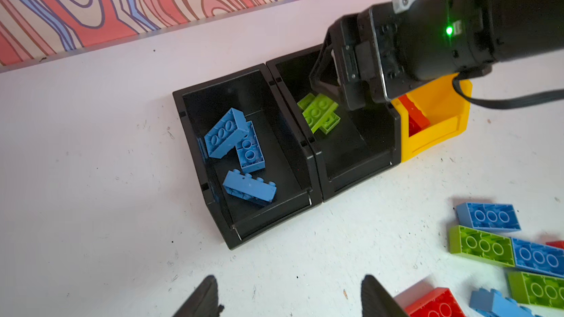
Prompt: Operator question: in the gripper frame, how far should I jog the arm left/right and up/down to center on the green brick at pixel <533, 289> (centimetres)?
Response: It's 28.7cm to the right and 15.9cm down in the gripper's frame.

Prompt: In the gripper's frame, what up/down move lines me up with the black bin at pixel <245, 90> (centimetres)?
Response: In the gripper's frame, the vertical correction needed to align with the black bin at pixel <245, 90> is 2.6cm up.

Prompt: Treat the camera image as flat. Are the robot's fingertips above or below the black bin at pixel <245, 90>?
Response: The robot's fingertips appear below the black bin at pixel <245, 90> in the camera image.

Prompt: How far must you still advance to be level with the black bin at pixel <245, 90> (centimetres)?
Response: 26.1cm or so.

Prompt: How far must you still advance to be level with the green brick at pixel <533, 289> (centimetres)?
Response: 11.1cm or so.

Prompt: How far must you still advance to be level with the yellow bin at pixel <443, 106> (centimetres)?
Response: 28.0cm or so.

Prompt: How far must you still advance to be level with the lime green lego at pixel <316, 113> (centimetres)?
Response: 27.6cm or so.

